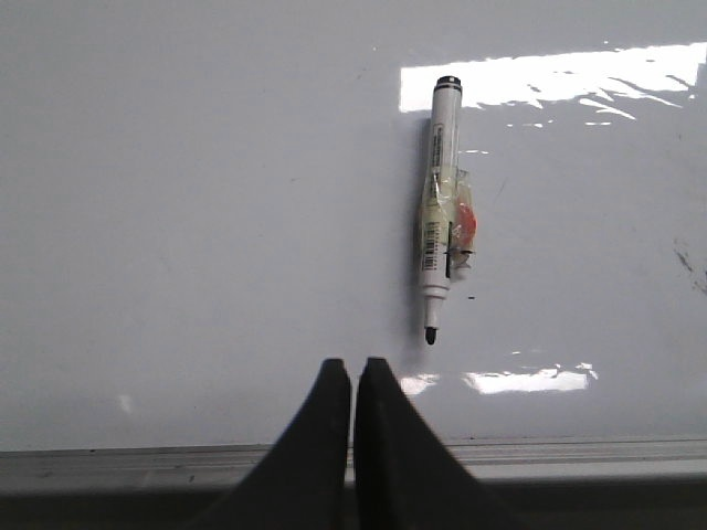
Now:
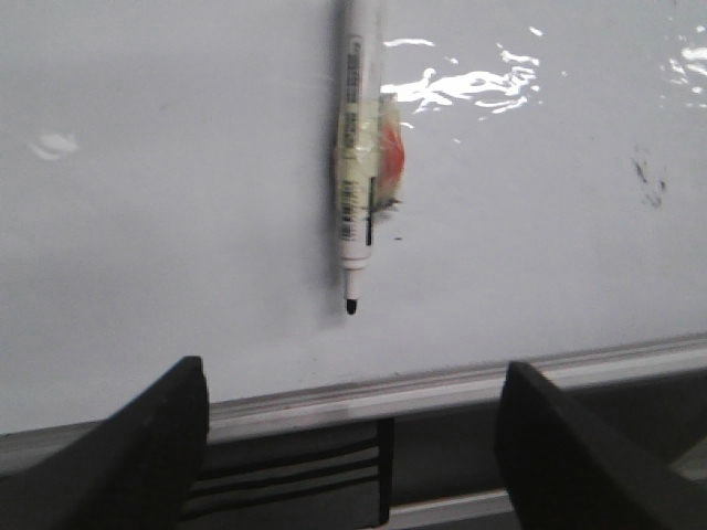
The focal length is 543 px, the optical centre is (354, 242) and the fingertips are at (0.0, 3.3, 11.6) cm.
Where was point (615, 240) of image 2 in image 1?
[673, 320]
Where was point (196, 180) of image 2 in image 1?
[307, 232]
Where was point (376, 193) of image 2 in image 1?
[454, 239]
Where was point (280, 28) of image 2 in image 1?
[383, 132]
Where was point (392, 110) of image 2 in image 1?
[466, 186]
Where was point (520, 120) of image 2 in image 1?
[571, 211]
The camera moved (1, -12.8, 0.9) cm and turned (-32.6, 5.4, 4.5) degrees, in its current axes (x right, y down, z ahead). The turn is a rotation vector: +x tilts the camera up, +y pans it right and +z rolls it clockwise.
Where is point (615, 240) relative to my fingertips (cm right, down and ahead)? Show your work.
Same point in image 1: (673, 320)
Lens distortion: small
Corrected for the turn = (673, 320) rotated by (32.6, -5.4, -4.5) degrees = (626, -26)
Shift in y = -26 - 240 = -266 px
Pixels from centre = -26 - 242 = -268 px
Depth = (focal length * move down - pixels from centre * move ahead) / shift = (543 * (-12.8) - (-268) * 0.9) / (-266) = (-6950.4 - (-241.2)) / (-266) = -6709.2 / (-266) = 25.2 cm
Right of the camera = (x - centre x) * depth / focal length = (615 - 354) * 25.2 / 543 = 12.1 cm
Down from the camera = (y - centre y) * depth / focal length = (240 - 242) * 25.2 / 543 = -0.1 cm
From the fingertips = (right, down, depth) - fingertips = (12.1, -0.1, 25.2) - (0.0, 3.3, 11.6) = (12.1, -3.4, 13.6) cm
Between the fingers? no
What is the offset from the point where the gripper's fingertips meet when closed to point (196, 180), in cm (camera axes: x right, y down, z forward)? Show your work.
Same point in image 1: (307, 232)
Lens distortion: small
Corrected for the turn = (307, 232) rotated by (32.6, -5.4, -4.5) degrees = (224, -115)
Shift in y = -115 - 180 = -295 px
Pixels from centre = -115 - 242 = -357 px
Depth = (focal length * move down - pixels from centre * move ahead) / shift = (543 * (-12.8) - (-357) * 0.9) / (-295) = (-6950.4 - (-321.3)) / (-295) = -6629.1 / (-295) = 22.5 cm
Right of the camera = (x - centre x) * depth / focal length = (196 - 354) * 22.5 / 543 = -6.5 cm
Down from the camera = (y - centre y) * depth / focal length = (180 - 242) * 22.5 / 543 = -2.6 cm
From the fingertips = (right, down, depth) - fingertips = (-6.5, -2.6, 22.5) - (0.0, 3.3, 11.6) = (-6.5, -5.9, 10.9) cm
Between the fingers? no
